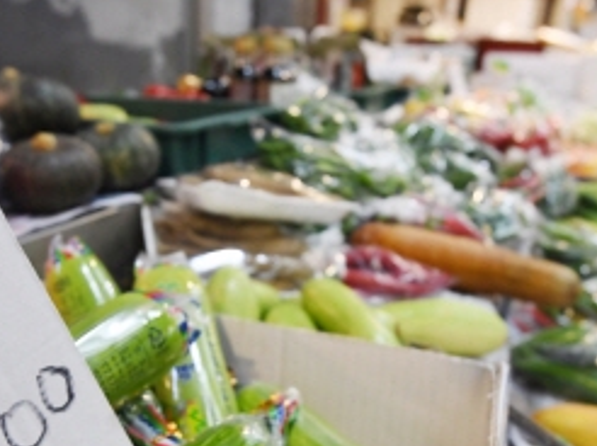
### What distance is the plastic crate from the camera at? I need it in centimeters. Round it.
164

